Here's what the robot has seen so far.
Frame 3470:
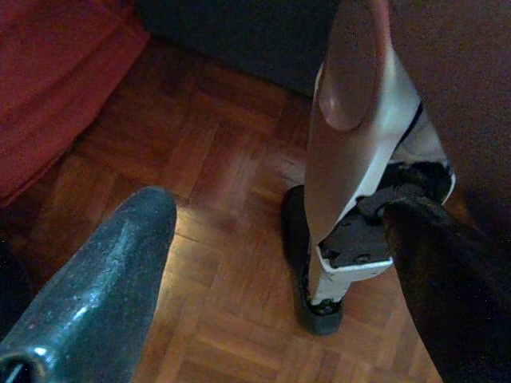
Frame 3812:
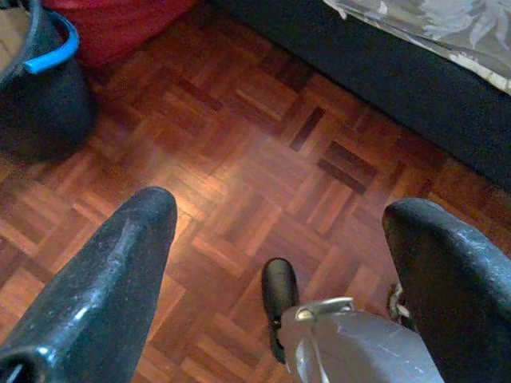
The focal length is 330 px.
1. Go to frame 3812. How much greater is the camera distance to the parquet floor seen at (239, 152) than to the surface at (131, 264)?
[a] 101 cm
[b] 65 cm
[b] 65 cm
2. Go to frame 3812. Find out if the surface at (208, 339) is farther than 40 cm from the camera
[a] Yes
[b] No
[a] Yes
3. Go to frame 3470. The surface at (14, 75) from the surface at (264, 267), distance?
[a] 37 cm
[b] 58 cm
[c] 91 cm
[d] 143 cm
[a] 37 cm
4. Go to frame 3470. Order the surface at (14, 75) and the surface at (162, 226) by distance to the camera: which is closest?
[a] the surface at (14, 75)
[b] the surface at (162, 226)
[b] the surface at (162, 226)
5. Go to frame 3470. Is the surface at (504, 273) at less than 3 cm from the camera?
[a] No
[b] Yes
[a] No
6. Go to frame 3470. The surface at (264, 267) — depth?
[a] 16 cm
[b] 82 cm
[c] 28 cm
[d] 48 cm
[d] 48 cm
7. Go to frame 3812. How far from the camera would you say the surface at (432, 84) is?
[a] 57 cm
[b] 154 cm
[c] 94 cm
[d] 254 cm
[a] 57 cm
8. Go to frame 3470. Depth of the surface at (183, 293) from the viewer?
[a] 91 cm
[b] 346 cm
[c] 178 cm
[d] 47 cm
[d] 47 cm
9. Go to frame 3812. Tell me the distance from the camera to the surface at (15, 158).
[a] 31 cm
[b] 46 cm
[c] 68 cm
[c] 68 cm
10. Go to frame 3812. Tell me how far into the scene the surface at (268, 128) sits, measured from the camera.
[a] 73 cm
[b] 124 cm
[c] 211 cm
[a] 73 cm
